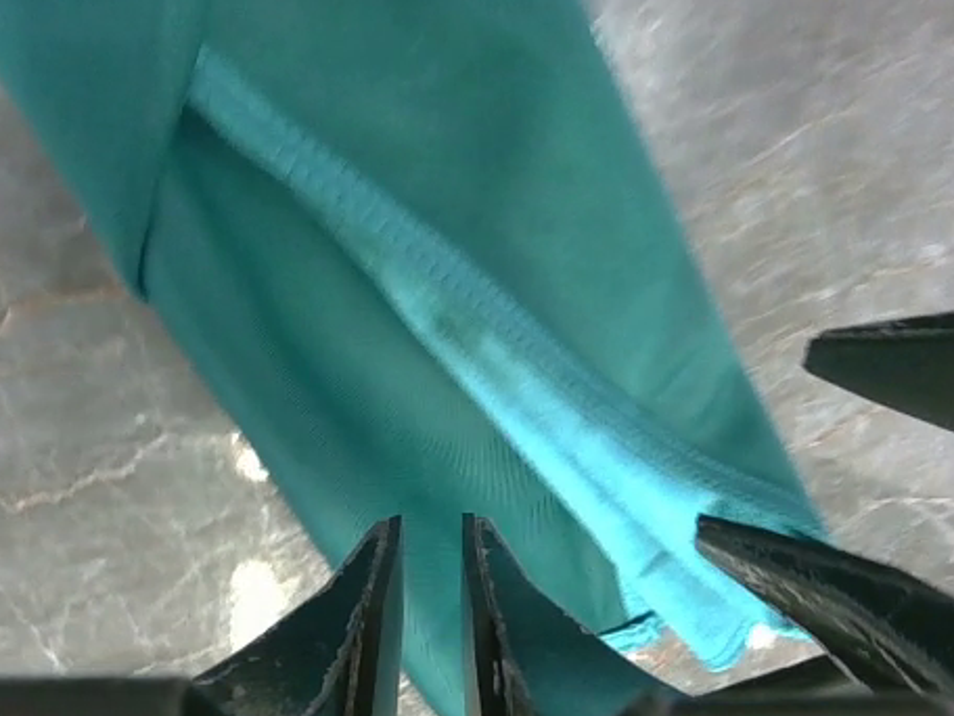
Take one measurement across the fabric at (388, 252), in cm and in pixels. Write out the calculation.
Actual size ≈ 9.8 cm
Edges: (202, 374), (620, 101)
Apparent size = √((620 − 202)² + (374 − 101)²) = 499 px
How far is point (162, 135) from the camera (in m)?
0.13
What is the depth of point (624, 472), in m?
0.18
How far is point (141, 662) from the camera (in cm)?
17.9
